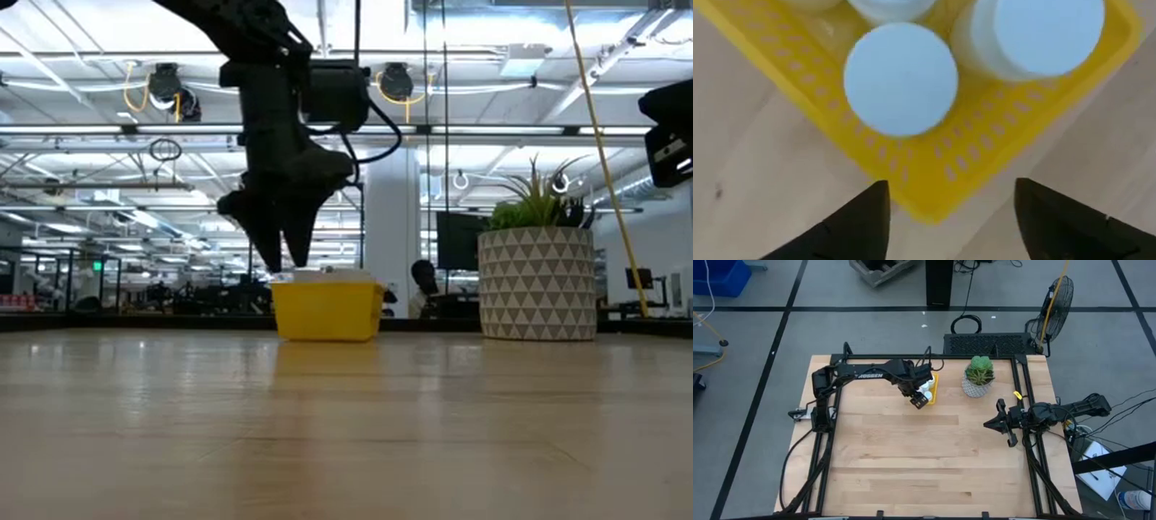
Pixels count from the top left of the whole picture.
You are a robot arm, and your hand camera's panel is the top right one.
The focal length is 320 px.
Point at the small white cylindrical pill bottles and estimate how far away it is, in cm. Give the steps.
Position in the image: (900, 80)
Edges: (843, 79), (957, 79)
Apparent size = 957 - 843 = 114 px
True size ≈ 3.8 cm
Depth = focal length * true size / apparent size = 320 * 3.8 / 114 = 10.7 cm
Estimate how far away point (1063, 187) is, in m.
0.196
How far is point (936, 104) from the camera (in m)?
0.107
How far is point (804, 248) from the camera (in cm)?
6.2
